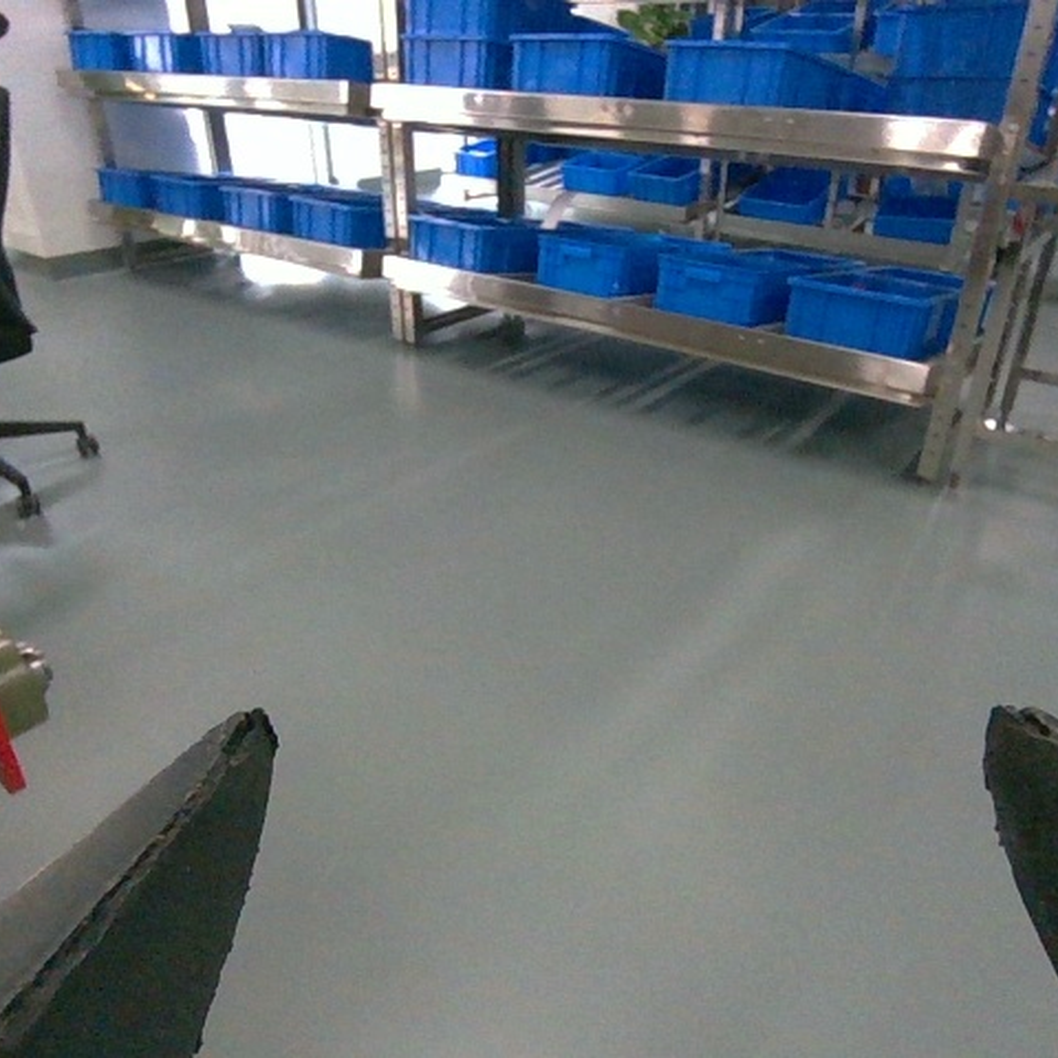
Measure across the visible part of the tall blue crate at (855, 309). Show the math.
Actual size ≈ 38.8 cm
Edge pixels: (791, 296), (942, 327)
Size in the image = √((942 - 791)² + (327 - 296)²) = 154 px
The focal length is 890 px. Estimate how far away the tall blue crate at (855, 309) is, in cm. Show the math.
Depth = focal length × actual size / size in the image = 890 × 38.8 / 154 = 224.2 cm
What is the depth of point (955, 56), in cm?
229.1
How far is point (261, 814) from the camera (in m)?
0.098
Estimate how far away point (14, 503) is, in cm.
224.8
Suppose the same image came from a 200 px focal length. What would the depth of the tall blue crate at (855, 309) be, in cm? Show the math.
Depth = focal length × actual size / size in the image = 200 × 38.8 / 154 = 50.4 cm
